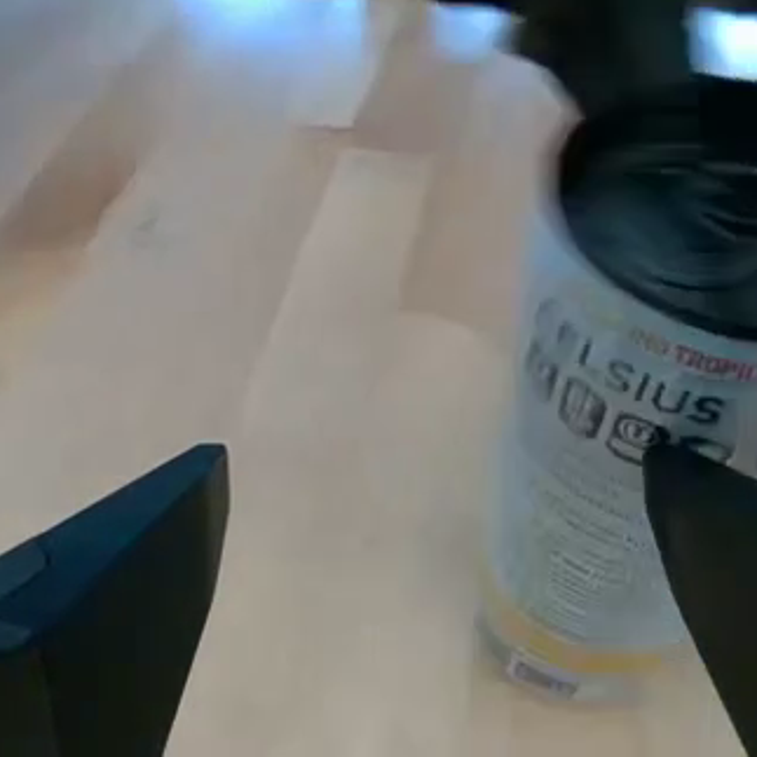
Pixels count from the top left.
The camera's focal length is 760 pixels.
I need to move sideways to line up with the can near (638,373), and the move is 3.0 centimetres to the right.
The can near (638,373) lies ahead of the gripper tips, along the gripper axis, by 0.7 centimetres.
